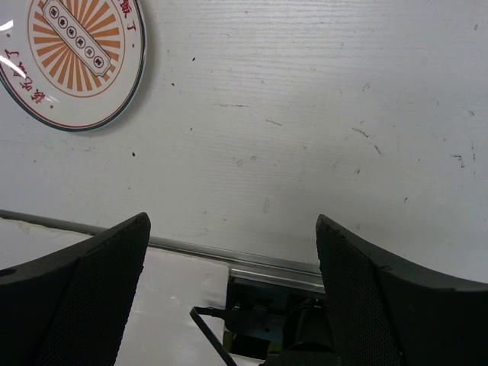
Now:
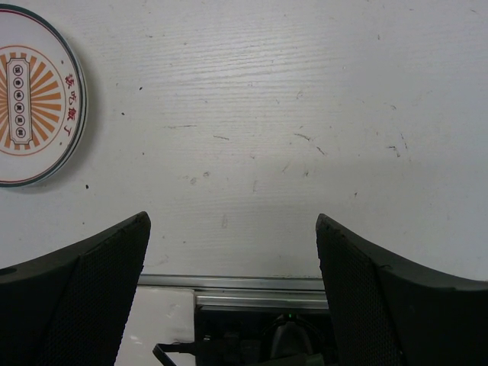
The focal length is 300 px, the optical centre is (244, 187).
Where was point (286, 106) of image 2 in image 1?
[349, 97]
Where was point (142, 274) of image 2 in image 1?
[182, 242]
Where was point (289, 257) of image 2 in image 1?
hidden
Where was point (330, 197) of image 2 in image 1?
[378, 197]
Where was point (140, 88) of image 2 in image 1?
[193, 59]
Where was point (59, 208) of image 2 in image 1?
[106, 171]
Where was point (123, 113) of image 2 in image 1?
[173, 84]
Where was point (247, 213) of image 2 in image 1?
[290, 201]
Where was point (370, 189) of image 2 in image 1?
[423, 196]
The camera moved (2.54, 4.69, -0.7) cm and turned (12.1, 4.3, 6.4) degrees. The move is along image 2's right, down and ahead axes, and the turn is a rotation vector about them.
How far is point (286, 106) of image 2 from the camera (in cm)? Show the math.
Same point in image 1: (349, 97)
Lens distortion: small
Corrected for the turn = (349, 97) rotated by (-12.1, -4.3, -6.4) degrees = (314, 155)
Shift in y = 155 − 106 = 49 px
Pixels from centre = 155 − 187 = -32 px
Depth = (focal length × move down − pixels from centre × move ahead) ÷ shift = (300 × 4.69 − (-32) × (-0.7)) ÷ 49 = (1407 − 22.4) ÷ 49 = 1384.6 ÷ 49 = 28.3 cm
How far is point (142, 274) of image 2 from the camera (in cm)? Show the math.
Same point in image 1: (182, 242)
Lens distortion: small
Corrected for the turn = (182, 242) rotated by (-12.1, -4.3, -6.4) degrees = (164, 322)
Shift in y = 322 − 274 = 48 px
Pixels from centre = 322 − 187 = 135 px
Depth = (focal length × move down − pixels from centre × move ahead) ÷ shift = (300 × 4.69 − 135 × (-0.7)) ÷ 48 = (1407 − (-94.5)) ÷ 48 = 1501.5 ÷ 48 = 31.3 cm
